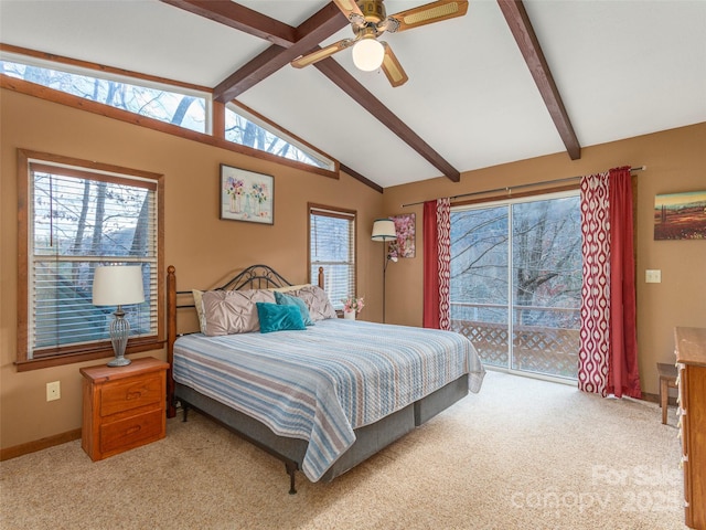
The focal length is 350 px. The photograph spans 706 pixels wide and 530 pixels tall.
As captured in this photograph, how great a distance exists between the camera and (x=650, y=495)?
1.98 m

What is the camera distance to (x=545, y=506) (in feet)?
6.22

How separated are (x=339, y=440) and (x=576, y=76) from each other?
10.7 feet

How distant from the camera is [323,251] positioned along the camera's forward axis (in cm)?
477

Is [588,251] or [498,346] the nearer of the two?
[588,251]

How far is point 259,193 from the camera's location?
3.92m

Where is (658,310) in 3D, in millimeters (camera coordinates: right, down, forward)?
(2908, 436, 3355)

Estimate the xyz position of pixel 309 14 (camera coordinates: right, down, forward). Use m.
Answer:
(-0.31, -1.79, 2.52)

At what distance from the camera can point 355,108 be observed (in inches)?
148

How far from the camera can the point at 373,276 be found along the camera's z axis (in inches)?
213

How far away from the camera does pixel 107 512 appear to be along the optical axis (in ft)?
6.07

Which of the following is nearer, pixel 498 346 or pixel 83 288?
pixel 83 288

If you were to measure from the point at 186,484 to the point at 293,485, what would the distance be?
0.66 m

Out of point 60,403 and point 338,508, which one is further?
point 60,403

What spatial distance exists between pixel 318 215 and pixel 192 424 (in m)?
2.78

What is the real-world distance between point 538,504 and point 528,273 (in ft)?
9.55

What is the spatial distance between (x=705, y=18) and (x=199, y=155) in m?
3.95

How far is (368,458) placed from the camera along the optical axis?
2.40m

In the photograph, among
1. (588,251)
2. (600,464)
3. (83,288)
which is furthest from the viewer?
(588,251)

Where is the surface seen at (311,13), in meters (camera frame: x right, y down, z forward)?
(-0.29, -1.79, 2.51)

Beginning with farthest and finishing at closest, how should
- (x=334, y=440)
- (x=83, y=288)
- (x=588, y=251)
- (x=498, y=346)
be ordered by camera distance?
(x=498, y=346), (x=588, y=251), (x=83, y=288), (x=334, y=440)

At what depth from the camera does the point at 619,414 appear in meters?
3.07

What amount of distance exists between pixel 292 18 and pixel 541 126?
257 centimetres
